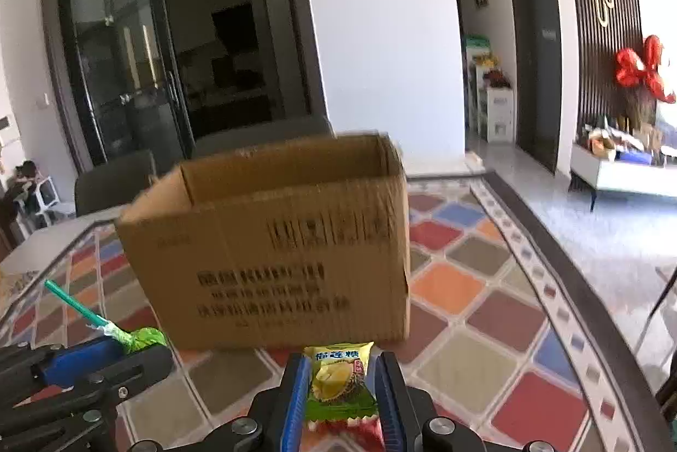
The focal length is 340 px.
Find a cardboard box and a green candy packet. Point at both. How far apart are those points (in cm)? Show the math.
Cardboard box: at (274, 243), depth ≈ 23.0 cm
Green candy packet: at (341, 394), depth ≈ 10.9 cm
Difference across the image ≈ 7.6 cm
Depth difference = 23.0 - 10.9 = 12.1 cm
Straight-line distance = √(difference across the image² + depth difference²) = √(7.6² + 12.1²) = 14.3 cm
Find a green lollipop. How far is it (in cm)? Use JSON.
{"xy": [134, 340], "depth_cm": 14.0}
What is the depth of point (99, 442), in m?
0.068
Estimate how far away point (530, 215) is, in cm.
43.7
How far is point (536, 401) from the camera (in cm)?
21.6
